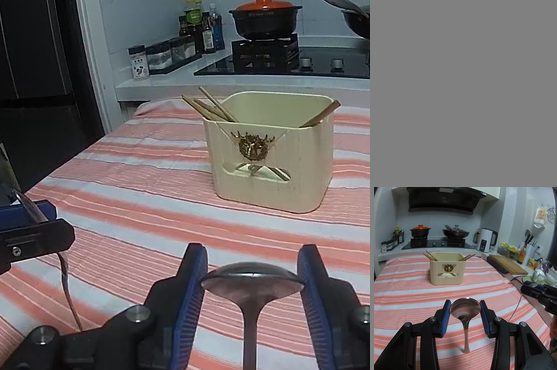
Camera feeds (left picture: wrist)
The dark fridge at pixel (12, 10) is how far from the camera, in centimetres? Around 105.0 cm
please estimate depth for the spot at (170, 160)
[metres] Around 0.612 m
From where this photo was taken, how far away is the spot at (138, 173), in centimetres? Around 59.6 cm
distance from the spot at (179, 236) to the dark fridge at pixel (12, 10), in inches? Around 47.7 in
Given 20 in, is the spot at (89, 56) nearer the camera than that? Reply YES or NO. NO
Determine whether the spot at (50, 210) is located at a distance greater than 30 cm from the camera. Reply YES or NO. NO
